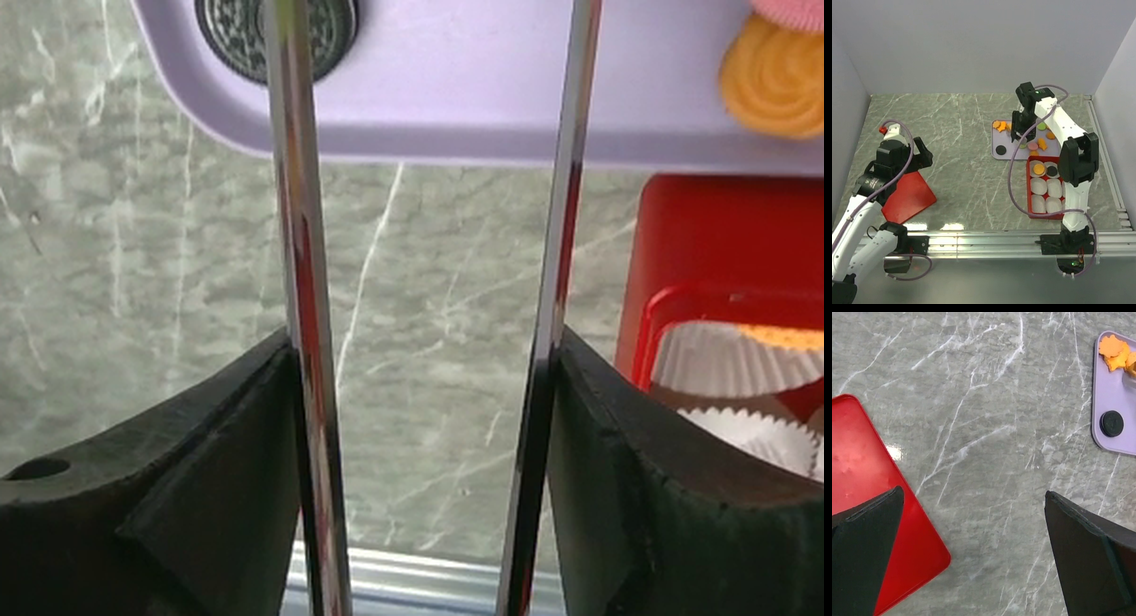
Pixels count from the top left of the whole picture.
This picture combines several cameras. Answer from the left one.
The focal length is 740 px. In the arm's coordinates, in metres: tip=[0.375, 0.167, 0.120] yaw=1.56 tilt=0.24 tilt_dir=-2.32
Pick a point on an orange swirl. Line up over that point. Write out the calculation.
Orange swirl: at (796, 78)
Spot straight below the gripper: (499, 88)
Error right in the picture ~ 0.080 m
Error up in the picture ~ 0.017 m
Picture right, in the arm's axes = (cos(yaw), sin(yaw)) = (cos(1.56), sin(1.56)) = (0.011, 1.000)
Picture up, in the arm's axes = (-sin(yaw), cos(yaw)) = (-1.000, 0.011)
Move = error right * picture right + error up * picture up = 0.080 * (0.011, 1.000) + 0.017 * (-1.000, 0.011) = (-0.016, 0.080) m
New position = tip + move = (0.375, 0.167) + (-0.016, 0.080) = (0.359, 0.247) m
Distance to move = sqrt((-0.016)**2 + 0.080**2) = 0.082 m
Already lined up (within 0.02 m)? 0.082 >= 0.02, so no
